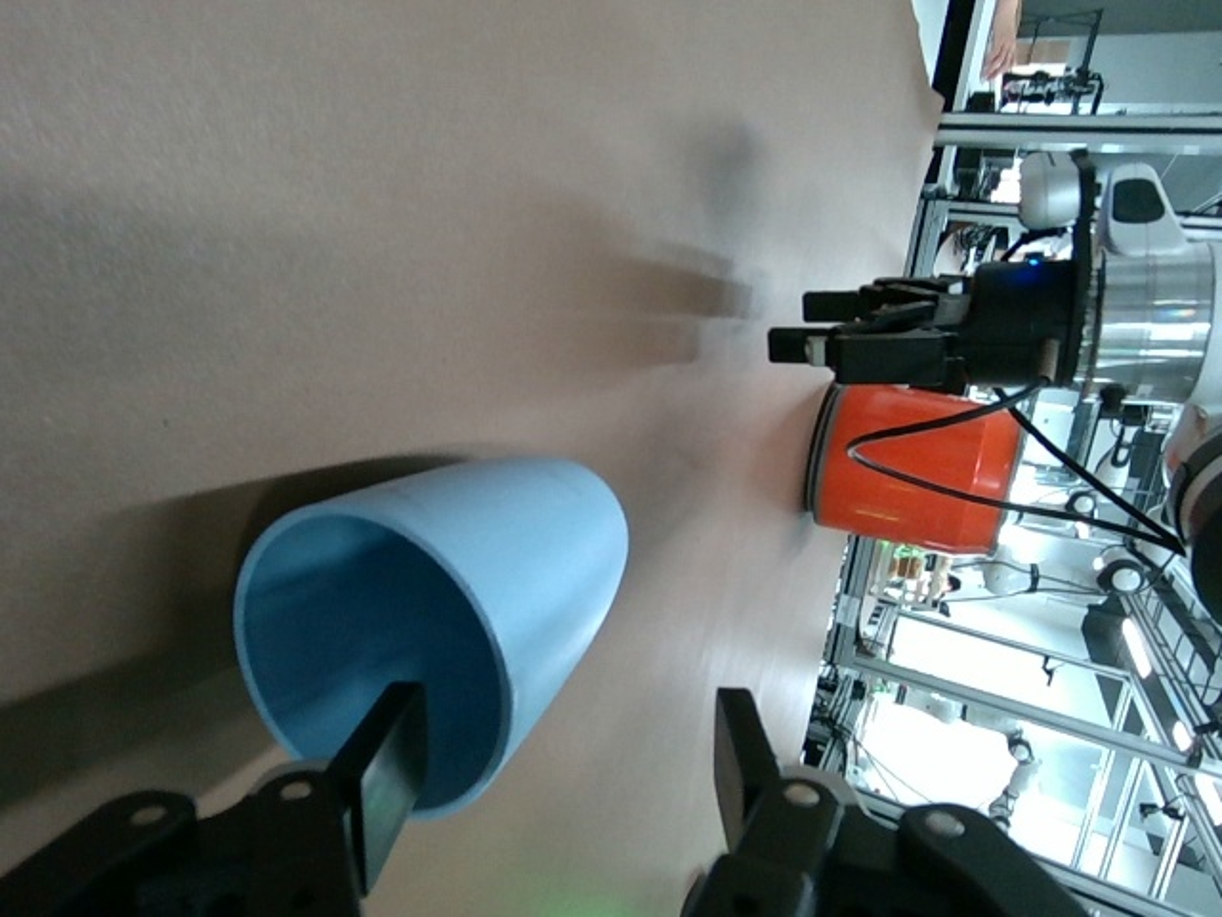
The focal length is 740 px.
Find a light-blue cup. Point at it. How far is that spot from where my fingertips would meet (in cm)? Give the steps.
Where the fingertips would meet: at (570, 746), depth ≈ 16.4 cm
Light-blue cup: at (464, 581), depth ≈ 14.2 cm
Forward = object depth − fingertip depth = 14.2 − 16.4 = -2.2 cm
Right of the fingertips ≈ -1.9 cm
Down from the fingertips ≈ -4.0 cm
Total distance = √(forward² + right² + down²) = √((-2.2)² + (-1.9)² + (-4.0)²) = 4.9 cm
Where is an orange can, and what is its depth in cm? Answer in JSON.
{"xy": [969, 457], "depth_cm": 74.0}
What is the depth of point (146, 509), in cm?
15.3
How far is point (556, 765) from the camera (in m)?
0.370
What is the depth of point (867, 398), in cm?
79.8
